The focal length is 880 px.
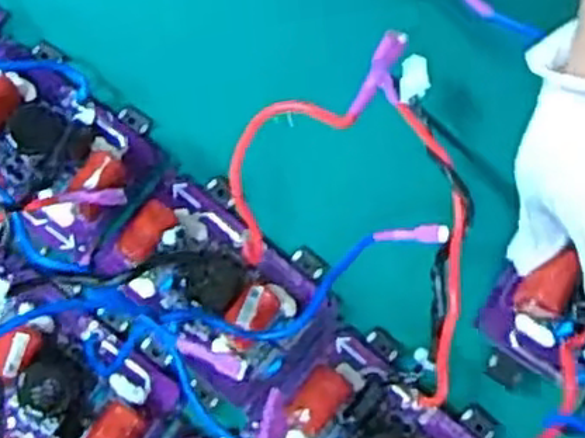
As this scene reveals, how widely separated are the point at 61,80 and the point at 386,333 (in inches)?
7.43

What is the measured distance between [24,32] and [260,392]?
203 mm

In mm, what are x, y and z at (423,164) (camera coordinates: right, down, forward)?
(62, -26, 432)

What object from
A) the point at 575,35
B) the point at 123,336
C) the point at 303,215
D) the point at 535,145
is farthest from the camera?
the point at 303,215

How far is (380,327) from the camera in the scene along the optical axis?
1.332 feet

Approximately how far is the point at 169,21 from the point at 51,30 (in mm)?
58

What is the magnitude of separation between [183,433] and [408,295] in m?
0.118

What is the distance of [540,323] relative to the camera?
1.312ft

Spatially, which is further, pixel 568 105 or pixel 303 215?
pixel 303 215

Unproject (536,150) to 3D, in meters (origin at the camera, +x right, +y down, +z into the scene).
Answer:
(0.091, -0.026, 0.347)

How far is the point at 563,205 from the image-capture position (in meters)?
0.337

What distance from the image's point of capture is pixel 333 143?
43.7 centimetres

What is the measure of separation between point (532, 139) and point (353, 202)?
0.342 feet

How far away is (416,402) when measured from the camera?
1.290ft

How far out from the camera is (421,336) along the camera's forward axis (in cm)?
40.6

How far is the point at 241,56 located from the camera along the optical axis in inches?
17.20

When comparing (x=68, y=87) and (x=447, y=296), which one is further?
(x=68, y=87)

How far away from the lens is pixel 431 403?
39.0 centimetres

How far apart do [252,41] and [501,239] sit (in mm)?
152

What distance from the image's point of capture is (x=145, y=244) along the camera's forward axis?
37.2 cm

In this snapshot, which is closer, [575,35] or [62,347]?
[575,35]

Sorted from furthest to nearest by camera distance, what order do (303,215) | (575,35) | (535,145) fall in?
(303,215), (535,145), (575,35)

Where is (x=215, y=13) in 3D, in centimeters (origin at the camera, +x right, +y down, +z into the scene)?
(-3.8, -10.3, 43.9)
